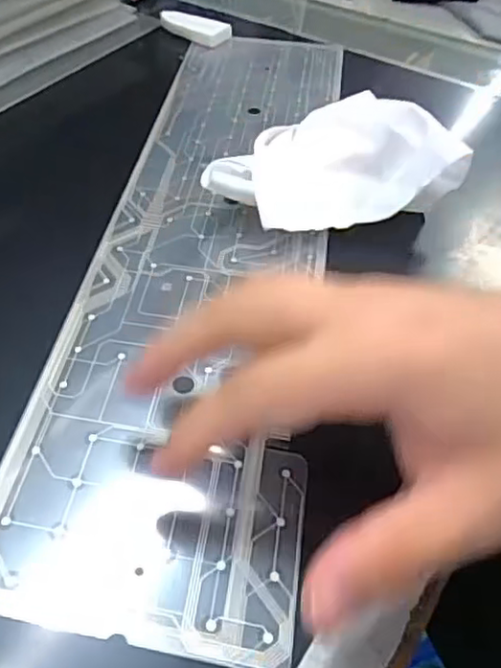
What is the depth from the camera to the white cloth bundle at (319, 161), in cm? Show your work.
Opposite edges: (211, 193), (456, 137)
Actual size parallel to the image plane ≈ 12.6 cm
Apparent size = √((456 − 211)² + (193 − 137)²) = 251 px
Focal length ≈ 630 px
Depth = focal length × actual size / apparent size = 630 × 12.6 / 251 = 31.6 cm
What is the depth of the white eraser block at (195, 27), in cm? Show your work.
Opposite edges: (159, 19), (231, 37)
Actual size parallel to the image plane ≈ 5.5 cm
Apparent size = √((231 − 159)² + (37 − 19)²) = 74 px
Depth = focal length × actual size / apparent size = 630 × 5.5 / 74 = 46.8 cm
